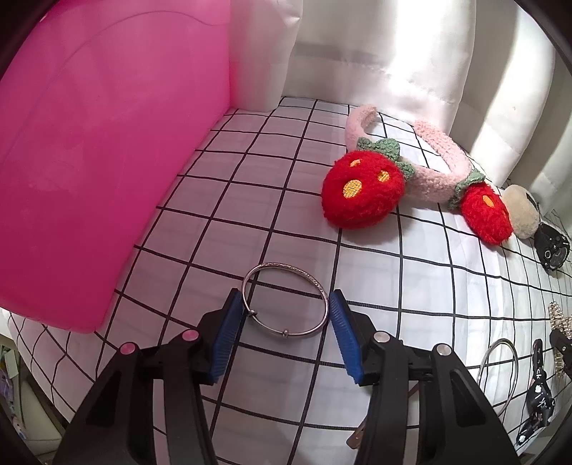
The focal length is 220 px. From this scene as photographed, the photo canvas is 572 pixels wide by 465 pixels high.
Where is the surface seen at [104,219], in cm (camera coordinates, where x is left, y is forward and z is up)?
(11.2, 10.0, 1.3)

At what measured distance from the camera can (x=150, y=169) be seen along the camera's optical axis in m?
0.14

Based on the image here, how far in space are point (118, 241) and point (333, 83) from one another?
0.31 metres

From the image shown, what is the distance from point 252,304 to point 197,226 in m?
0.07

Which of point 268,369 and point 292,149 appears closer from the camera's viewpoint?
point 268,369

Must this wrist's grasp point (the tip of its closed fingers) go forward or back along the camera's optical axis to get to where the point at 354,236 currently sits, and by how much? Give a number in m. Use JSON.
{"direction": "forward", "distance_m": 0.020}

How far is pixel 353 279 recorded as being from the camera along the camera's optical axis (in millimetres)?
134

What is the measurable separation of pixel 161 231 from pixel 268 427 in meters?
0.15

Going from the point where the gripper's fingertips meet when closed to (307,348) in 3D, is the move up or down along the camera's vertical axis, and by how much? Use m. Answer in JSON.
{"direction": "down", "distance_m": 0.026}

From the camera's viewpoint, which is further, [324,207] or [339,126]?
[339,126]

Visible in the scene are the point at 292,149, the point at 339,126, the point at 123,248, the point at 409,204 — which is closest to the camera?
the point at 123,248

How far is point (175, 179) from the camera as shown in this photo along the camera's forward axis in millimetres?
179

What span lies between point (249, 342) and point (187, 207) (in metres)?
0.11

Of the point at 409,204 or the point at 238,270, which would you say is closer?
the point at 238,270

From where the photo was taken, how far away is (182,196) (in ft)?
0.56

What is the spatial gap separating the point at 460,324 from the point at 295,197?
0.16 m

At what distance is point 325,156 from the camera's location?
0.639 feet

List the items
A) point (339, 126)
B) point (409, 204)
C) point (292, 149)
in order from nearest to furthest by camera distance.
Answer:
1. point (409, 204)
2. point (292, 149)
3. point (339, 126)

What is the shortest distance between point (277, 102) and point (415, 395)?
0.33m

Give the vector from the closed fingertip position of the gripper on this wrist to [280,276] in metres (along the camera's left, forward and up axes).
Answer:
(0.004, 0.005, 0.012)

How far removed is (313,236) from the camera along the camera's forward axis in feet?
0.49

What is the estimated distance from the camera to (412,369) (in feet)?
0.19

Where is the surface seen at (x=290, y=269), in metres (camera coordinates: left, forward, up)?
(-0.002, 0.137, -0.019)

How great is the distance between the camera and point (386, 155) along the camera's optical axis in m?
0.15

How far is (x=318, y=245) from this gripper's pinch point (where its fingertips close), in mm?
41

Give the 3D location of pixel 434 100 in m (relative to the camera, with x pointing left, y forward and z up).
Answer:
(-0.180, 0.181, 0.169)

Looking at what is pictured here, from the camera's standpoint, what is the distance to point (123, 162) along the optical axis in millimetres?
103
